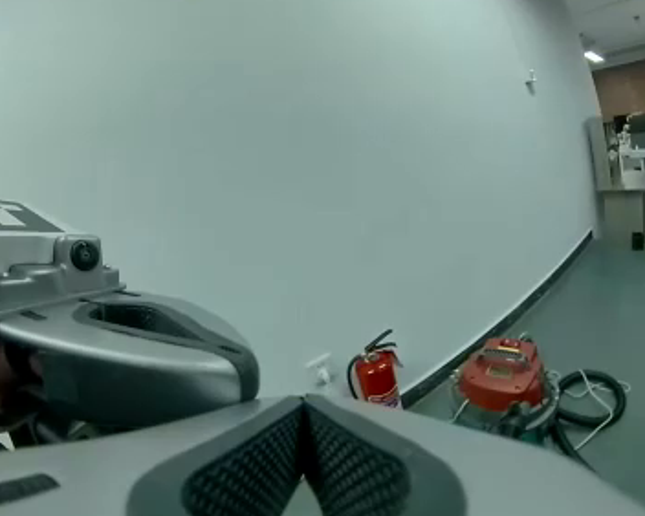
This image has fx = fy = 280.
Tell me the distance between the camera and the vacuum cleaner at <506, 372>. The distance from the camera to the vacuum cleaner at <506, 372> is 59.4 cm.
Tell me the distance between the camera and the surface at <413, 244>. The distance from the camera to the surface at <413, 244> is 98.7 cm.
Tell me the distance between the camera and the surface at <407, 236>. The distance from the camera to the surface at <407, 236> is 97.3 cm.
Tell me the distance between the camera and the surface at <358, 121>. The distance from the camera to the surface at <358, 121> is 85.1 cm.
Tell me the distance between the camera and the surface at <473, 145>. The distance from the camera to the surface at <473, 145> is 109.0 cm.
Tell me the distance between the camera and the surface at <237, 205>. The distance from the camera to the surface at <237, 205> is 72.6 cm.
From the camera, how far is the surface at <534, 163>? The image puts the surface at <534, 163> at a depth of 133.1 cm.
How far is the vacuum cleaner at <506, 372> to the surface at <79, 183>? The distance from the vacuum cleaner at <506, 372> to the surface at <79, 183> is 118.7 cm.
